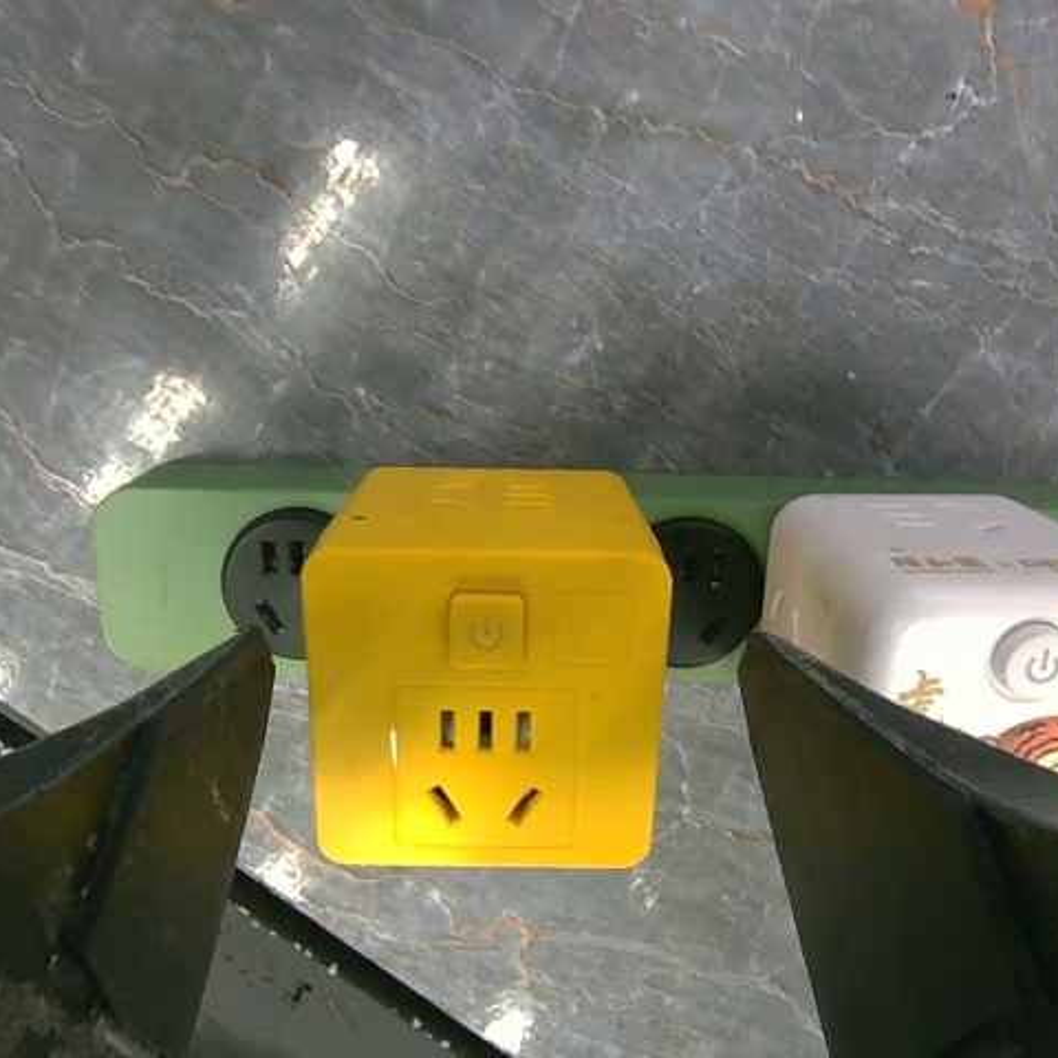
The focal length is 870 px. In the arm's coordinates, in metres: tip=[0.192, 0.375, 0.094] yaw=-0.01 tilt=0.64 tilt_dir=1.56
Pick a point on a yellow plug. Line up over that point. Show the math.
Yellow plug: pixel (488, 607)
Where the gripper would land: (505, 651)
Offset right in the picture ~ -0.002 m
Offset up in the picture ~ 0.012 m
Picture right, in the arm's axes = (cos(yaw), sin(yaw)) = (cos(-0.01), sin(-0.01)) = (1.000, -0.010)
Picture up, in the arm's axes = (-sin(yaw), cos(yaw)) = (0.010, 1.000)
Move = offset right * picture right + offset up * picture up = -0.002 * (1.000, -0.010) + 0.012 * (0.010, 1.000) = (-0.002, 0.012) m
Goal = tip + move = (0.192, 0.375) + (-0.002, 0.012) = (0.190, 0.387) m
Length of the move = sqrt((-0.002)**2 + 0.012**2) = 0.012 m
Already lined up (within 0.02 m)? 0.012 < 0.02, so yes
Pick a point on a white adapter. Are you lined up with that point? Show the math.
White adapter: pixel (968, 607)
Where the gripper would land: (505, 651)
Offset right in the picture ~ 0.075 m
Offset up in the picture ~ 0.011 m
Picture right, in the arm's axes = (cos(yaw), sin(yaw)) = (cos(-0.01), sin(-0.01)) = (1.000, -0.010)
Picture up, in the arm's axes = (-sin(yaw), cos(yaw)) = (0.010, 1.000)
Move = offset right * picture right + offset up * picture up = 0.075 * (1.000, -0.010) + 0.011 * (0.010, 1.000) = (0.075, 0.010) m
Goal = tip + move = (0.192, 0.375) + (0.075, 0.010) = (0.267, 0.385) m
Length of the move = sqrt(0.075**2 + 0.010**2) = 0.076 m
Lined up (within 0.02 m)? 0.076 >= 0.02, so no
